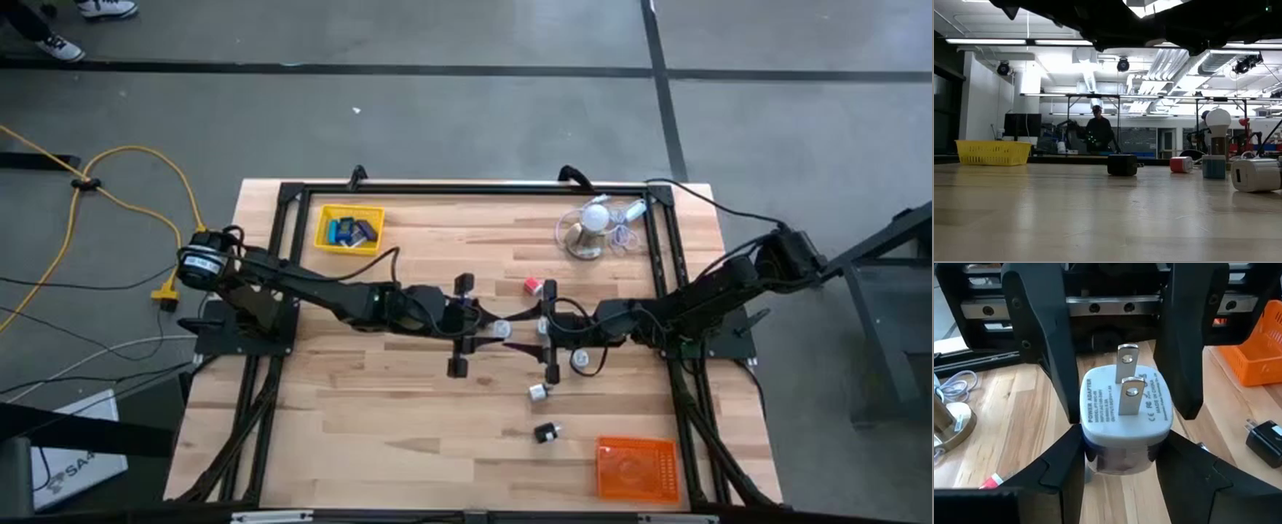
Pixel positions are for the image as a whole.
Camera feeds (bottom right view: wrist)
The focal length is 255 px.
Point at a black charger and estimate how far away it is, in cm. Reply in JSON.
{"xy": [1273, 442], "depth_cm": 26.3}
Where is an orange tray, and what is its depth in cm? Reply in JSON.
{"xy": [1279, 337], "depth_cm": 40.8}
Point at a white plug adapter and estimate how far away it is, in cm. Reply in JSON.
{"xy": [1123, 407], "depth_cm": 7.5}
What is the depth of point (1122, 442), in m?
0.07
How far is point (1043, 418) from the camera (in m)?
0.40
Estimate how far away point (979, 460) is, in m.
0.36
